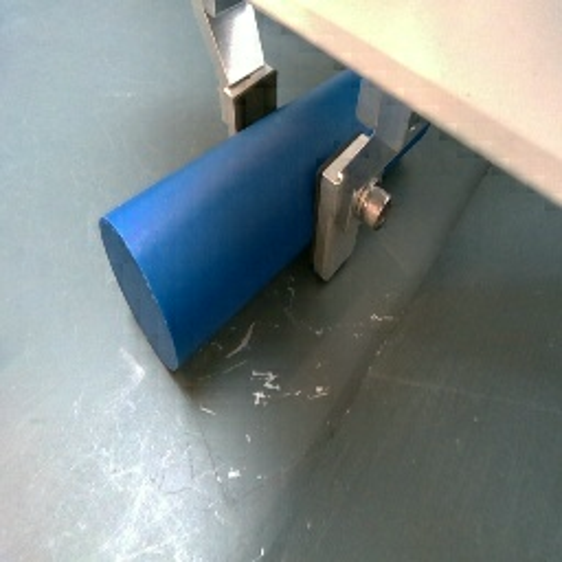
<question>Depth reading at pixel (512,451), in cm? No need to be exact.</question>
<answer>About 7 centimetres.</answer>
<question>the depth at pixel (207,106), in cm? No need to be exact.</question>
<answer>About 19 centimetres.</answer>
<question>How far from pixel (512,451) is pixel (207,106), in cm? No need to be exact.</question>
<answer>About 18 centimetres.</answer>
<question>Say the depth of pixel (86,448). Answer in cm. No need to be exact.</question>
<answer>About 10 centimetres.</answer>
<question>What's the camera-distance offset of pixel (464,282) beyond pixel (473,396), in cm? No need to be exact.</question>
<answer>About 3 centimetres.</answer>
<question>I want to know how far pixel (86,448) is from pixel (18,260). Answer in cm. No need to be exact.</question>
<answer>About 7 centimetres.</answer>
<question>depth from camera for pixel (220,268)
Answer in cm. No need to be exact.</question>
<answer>About 10 centimetres.</answer>
